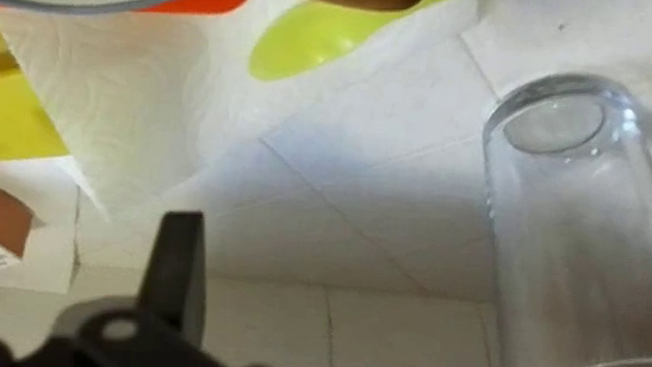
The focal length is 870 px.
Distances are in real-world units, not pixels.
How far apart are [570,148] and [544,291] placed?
7.8 centimetres

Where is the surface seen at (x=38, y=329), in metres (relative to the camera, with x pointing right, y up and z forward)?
(-0.164, -0.083, 0.493)

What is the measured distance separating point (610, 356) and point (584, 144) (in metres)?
0.11

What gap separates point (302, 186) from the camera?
45.0cm

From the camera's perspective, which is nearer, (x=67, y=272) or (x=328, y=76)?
(x=328, y=76)

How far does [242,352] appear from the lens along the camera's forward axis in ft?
1.74

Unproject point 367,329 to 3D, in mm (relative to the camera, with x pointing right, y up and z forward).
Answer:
(26, -93, 567)

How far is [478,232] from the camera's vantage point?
1.671ft

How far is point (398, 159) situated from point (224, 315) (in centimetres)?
17.0

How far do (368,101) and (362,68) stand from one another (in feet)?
0.09

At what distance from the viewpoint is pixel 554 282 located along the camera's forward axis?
13.63 inches

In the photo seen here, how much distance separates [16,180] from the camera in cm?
42.9

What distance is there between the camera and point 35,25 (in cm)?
27.1

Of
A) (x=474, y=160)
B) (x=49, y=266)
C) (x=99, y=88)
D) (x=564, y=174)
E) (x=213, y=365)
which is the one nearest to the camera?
(x=213, y=365)

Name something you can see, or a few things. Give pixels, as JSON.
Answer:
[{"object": "clear glass", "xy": [581, 236]}]

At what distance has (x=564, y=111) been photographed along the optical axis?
1.283ft

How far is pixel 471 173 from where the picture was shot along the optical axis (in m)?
0.45

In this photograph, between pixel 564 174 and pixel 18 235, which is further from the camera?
pixel 18 235
